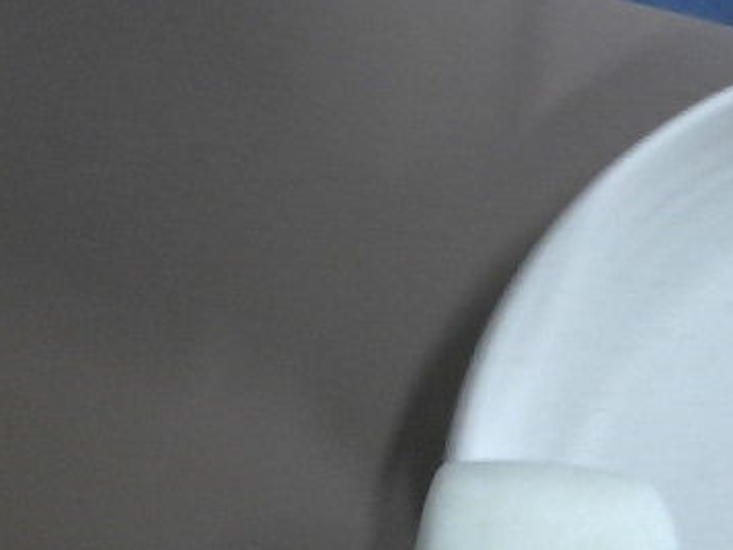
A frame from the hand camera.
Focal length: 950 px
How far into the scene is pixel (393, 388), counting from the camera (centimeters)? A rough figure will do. 22 cm
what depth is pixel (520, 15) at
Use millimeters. 222 mm
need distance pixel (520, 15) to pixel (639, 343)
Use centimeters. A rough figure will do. 8 cm
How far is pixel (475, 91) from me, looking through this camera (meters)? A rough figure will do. 0.22 m
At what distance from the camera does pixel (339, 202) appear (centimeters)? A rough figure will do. 23 cm
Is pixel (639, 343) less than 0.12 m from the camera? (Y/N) N
